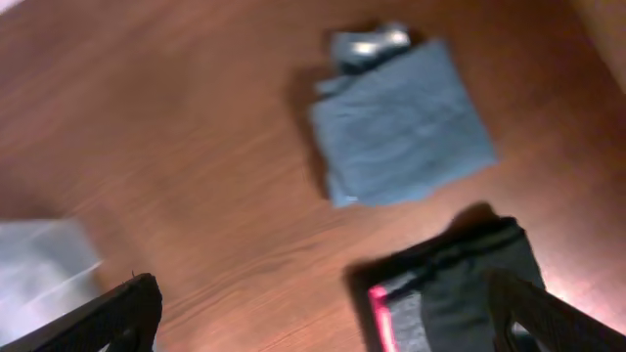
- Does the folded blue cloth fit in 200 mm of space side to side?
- Yep.
